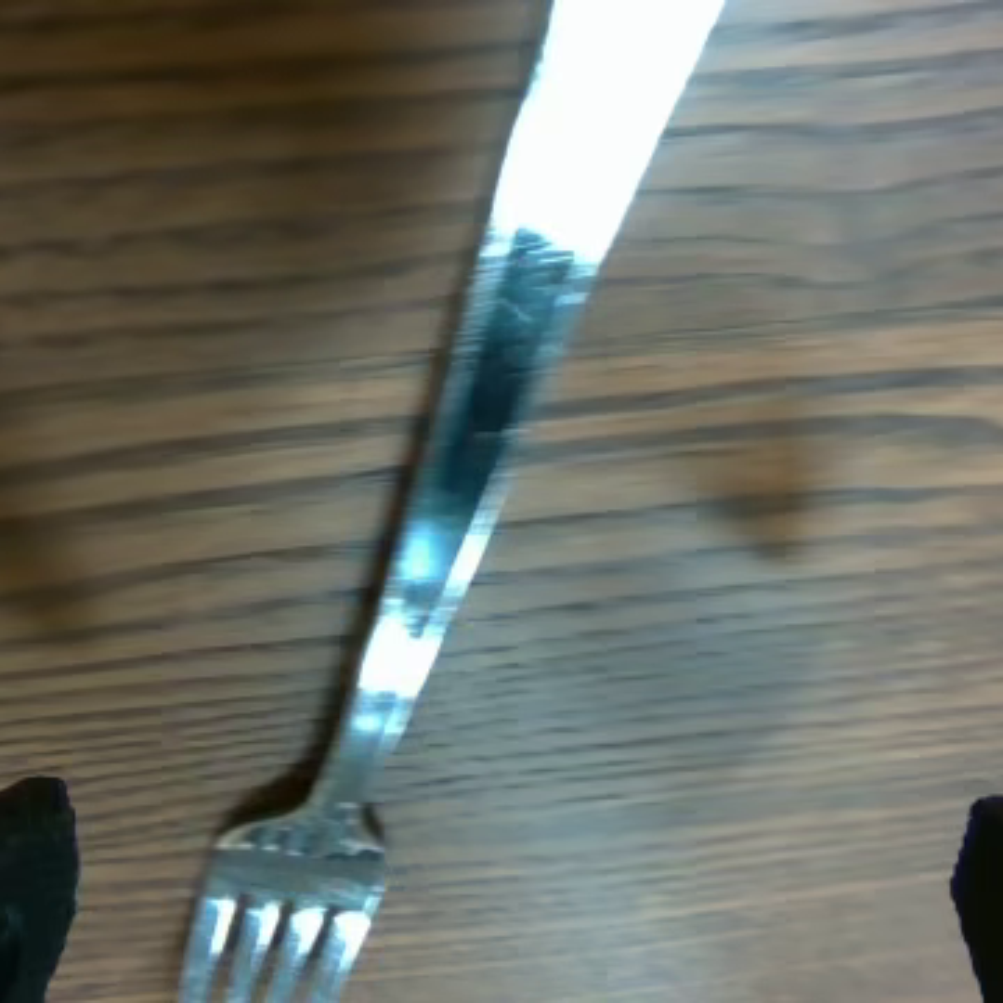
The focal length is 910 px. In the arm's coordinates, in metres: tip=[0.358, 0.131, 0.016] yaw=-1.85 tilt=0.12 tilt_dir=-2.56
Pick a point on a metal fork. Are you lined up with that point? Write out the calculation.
Metal fork: pixel (299, 865)
Where the gripper would land: (499, 673)
Offset right in the picture ≈ -0.029 m
Offset up in the picture ≈ -0.033 m
Picture right, in the arm's axes = (cos(yaw), sin(yaw)) = (cos(-1.85), sin(-1.85)) = (-0.276, -0.961)
Picture up, in the arm's axes = (-sin(yaw), cos(yaw)) = (0.961, -0.276)
Move = offset right × picture right + offset up × picture up = -0.029 × (-0.276, -0.961) + (-0.033) × (0.961, -0.276) = (-0.024, 0.037) m
Target = tip + move = (0.358, 0.131) + (-0.024, 0.037) = (0.334, 0.168) m
Distance to move = √((-0.024)² + 0.037²) = 0.044 m
Lined up (within 0.02 m)? 0.044 ≥ 0.02, so no
